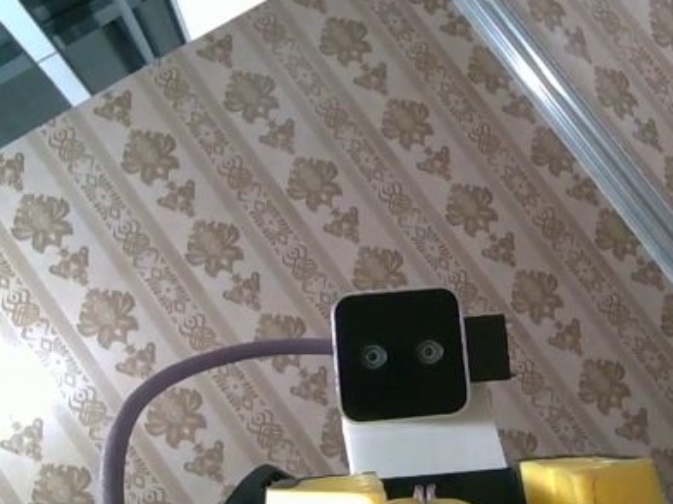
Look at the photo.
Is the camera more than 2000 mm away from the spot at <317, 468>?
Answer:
No
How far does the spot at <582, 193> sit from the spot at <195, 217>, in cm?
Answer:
48.3 cm
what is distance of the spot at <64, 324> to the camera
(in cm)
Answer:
79.2 cm
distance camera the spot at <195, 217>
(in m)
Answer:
0.823 m
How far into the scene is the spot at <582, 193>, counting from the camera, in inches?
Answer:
33.1 in
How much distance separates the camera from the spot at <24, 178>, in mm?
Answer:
825 mm
